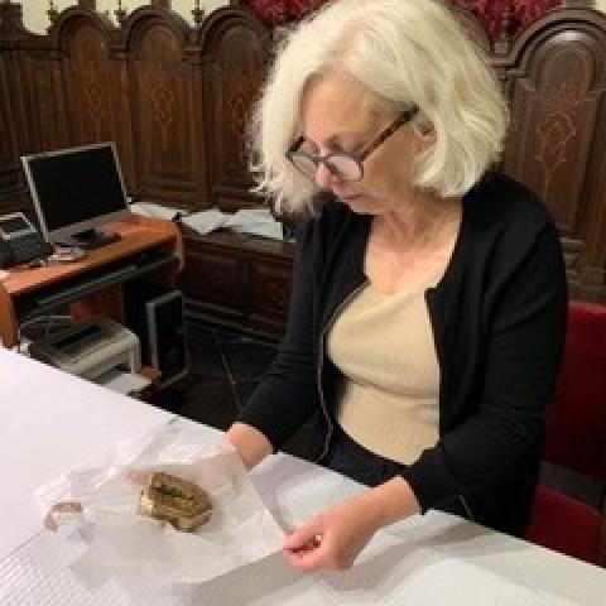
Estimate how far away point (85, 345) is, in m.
2.332
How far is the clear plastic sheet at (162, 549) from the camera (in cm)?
81.5
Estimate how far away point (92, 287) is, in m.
2.268
